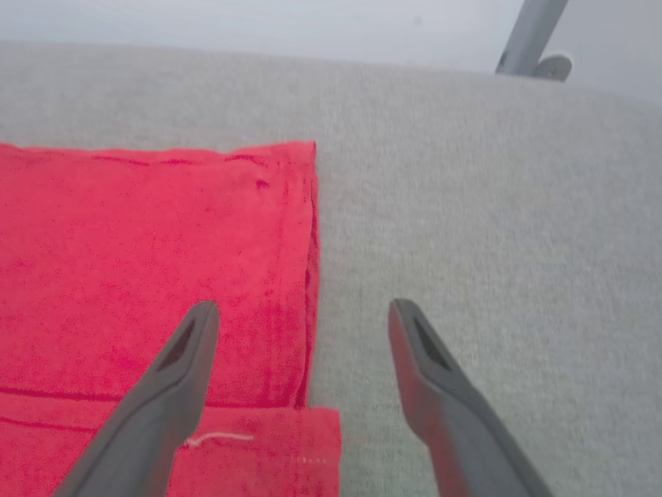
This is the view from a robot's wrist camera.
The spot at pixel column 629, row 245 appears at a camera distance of 26.9 centimetres.
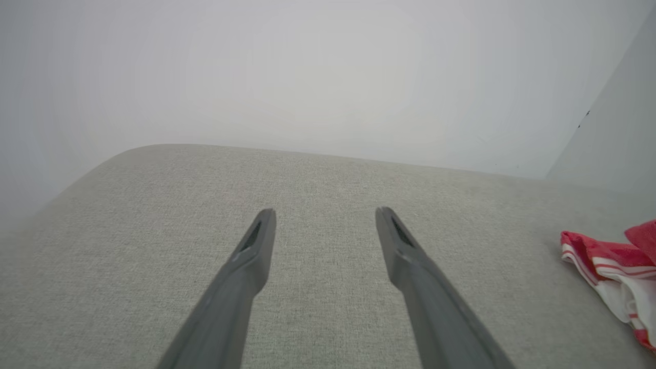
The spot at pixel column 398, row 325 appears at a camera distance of 19.6 centimetres.
